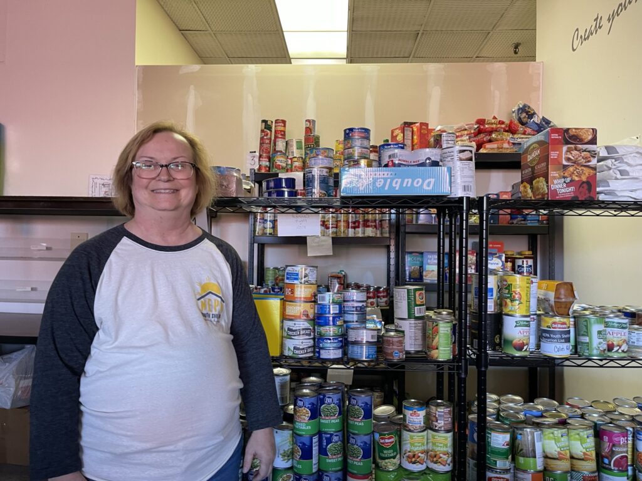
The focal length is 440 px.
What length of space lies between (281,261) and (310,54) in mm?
2418

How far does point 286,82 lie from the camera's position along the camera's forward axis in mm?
3375

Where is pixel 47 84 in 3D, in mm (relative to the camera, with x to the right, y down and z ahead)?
(-2061, -1173, 3307)

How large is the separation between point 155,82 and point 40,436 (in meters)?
2.92

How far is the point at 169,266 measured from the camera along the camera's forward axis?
1.21 meters

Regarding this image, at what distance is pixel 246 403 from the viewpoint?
1.39 meters

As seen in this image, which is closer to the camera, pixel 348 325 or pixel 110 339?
pixel 110 339

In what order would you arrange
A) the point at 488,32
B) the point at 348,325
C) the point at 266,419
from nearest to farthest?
1. the point at 266,419
2. the point at 348,325
3. the point at 488,32

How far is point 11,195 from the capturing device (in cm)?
331

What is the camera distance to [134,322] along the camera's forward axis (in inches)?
43.9

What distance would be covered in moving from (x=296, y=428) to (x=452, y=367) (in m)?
0.61

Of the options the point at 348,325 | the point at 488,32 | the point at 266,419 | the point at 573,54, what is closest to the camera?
the point at 266,419

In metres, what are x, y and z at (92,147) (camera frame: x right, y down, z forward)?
(-1.71, -0.70, 3.29)

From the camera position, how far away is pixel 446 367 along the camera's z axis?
163 centimetres

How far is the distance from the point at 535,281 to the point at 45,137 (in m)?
3.44

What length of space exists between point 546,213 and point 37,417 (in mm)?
1851

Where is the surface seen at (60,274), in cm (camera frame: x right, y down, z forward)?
(-66, 9, 111)

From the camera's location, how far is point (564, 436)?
157 cm

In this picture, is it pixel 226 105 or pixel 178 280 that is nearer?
pixel 178 280

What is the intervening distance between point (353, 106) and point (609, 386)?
7.94ft

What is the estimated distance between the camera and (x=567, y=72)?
279 centimetres

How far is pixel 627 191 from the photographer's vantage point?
63.6 inches

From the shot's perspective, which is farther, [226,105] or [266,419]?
[226,105]
